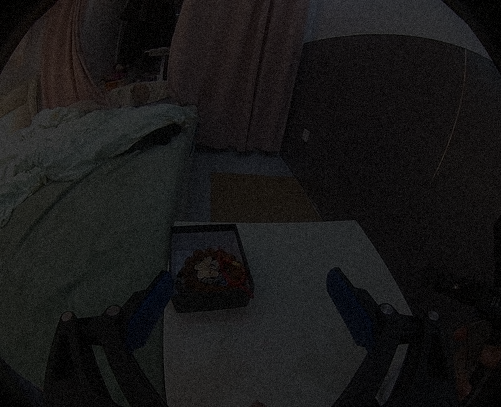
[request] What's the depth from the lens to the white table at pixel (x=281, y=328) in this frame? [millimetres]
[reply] approximately 243 mm
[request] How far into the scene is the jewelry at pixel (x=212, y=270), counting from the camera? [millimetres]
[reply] approximately 266 mm
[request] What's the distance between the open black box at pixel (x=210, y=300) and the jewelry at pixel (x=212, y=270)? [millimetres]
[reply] approximately 50 mm
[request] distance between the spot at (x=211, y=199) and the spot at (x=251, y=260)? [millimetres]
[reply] approximately 909 mm
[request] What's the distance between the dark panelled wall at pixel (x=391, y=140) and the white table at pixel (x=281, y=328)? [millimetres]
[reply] approximately 848 mm
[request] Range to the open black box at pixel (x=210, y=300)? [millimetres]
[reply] approximately 225 mm
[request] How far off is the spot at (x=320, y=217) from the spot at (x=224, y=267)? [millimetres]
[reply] approximately 1066 mm
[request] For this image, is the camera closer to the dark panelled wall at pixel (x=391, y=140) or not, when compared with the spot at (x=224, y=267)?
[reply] no
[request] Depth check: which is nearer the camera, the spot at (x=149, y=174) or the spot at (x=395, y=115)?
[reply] the spot at (x=149, y=174)
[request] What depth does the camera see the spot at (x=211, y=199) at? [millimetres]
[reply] approximately 1190 mm
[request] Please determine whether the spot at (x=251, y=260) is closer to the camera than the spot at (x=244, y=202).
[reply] yes
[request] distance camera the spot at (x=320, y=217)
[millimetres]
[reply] approximately 1218 mm
